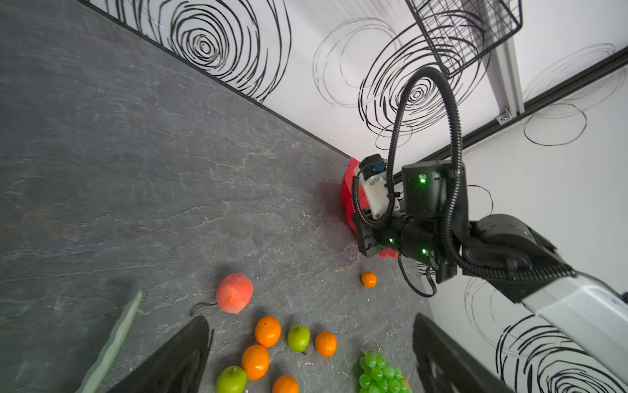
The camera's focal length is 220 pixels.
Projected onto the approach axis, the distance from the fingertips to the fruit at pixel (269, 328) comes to 12.0 centimeters.
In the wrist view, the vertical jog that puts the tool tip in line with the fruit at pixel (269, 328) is 17.3 centimeters down.
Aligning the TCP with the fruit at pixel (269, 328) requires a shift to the left.
